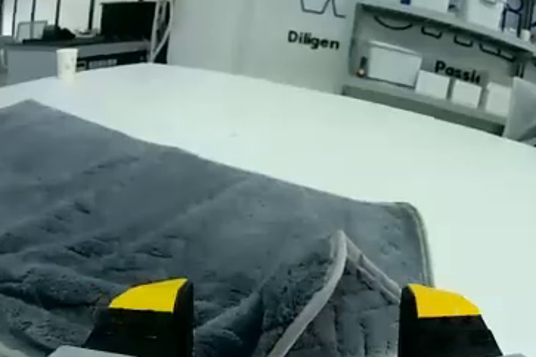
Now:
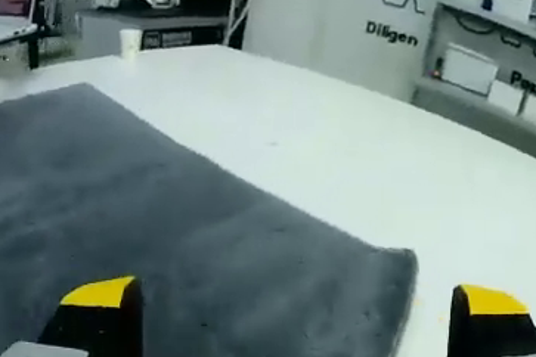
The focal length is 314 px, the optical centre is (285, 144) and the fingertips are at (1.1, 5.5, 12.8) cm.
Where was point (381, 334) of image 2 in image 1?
[406, 263]
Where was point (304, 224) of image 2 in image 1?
[294, 192]
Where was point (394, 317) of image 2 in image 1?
[413, 252]
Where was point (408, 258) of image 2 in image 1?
[403, 209]
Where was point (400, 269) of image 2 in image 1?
[398, 218]
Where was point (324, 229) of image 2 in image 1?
[313, 194]
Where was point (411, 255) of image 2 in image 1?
[405, 207]
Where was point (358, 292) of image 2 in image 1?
[367, 237]
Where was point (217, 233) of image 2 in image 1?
[207, 209]
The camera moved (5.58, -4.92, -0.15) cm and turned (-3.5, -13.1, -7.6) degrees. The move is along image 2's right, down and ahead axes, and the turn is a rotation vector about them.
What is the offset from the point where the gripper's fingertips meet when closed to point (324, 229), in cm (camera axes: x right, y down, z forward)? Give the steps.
Match in image 1: (313, 194)
Lens distortion: small
With the camera's turn undone = (313, 194) rotated by (3.5, 13.1, 7.6) degrees = (381, 185)
Parallax in x = 381 - 324 = 57 px
Pixels from centre = 381 - 285 = 96 px
Depth = (focal length * move right - pixels from centre * move ahead) / parallax = (314 * 5.58 - 96 * (-0.15)) / 57 = (1752.12 - (-14.4)) / 57 = 1766.52 / 57 = 31.0 cm
Right of the camera: about 3.9 cm
Down from the camera: about 8.6 cm
From the fingertips = (right, down, depth) - fingertips = (3.9, 8.6, 31.0) - (1.1, 5.5, 12.8) = (2.8, 3.1, 18.2) cm
Is that point where the fingertips would close? no
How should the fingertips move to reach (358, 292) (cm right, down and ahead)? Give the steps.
Match in image 1: (367, 237)
Lens distortion: large, but it mostly cancels out here
With the camera's turn undone = (367, 237) rotated by (3.5, 13.1, 7.6) degrees = (434, 239)
Parallax in x = 434 - 358 = 76 px
Pixels from centre = 434 - 285 = 149 px
Depth = (focal length * move right - pixels from centre * move ahead) / parallax = (314 * 5.58 - 149 * (-0.15)) / 76 = (1752.12 - (-22.35)) / 76 = 1774.47 / 76 = 23.3 cm
Right of the camera: about 6.0 cm
Down from the camera: about 12.2 cm
From the fingertips = (right, down, depth) - fingertips = (6.0, 12.2, 23.3) - (1.1, 5.5, 12.8) = (4.9, 6.7, 10.5) cm
Is that point where the fingertips would close? no
